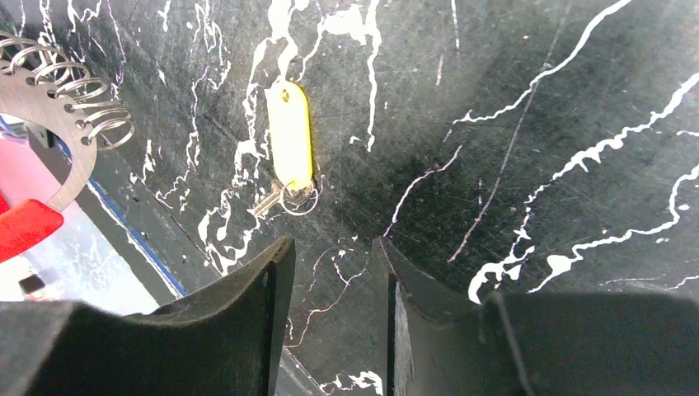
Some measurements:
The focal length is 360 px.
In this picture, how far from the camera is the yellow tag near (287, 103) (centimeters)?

15.7 centimeters

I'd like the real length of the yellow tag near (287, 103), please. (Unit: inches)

2.0 inches

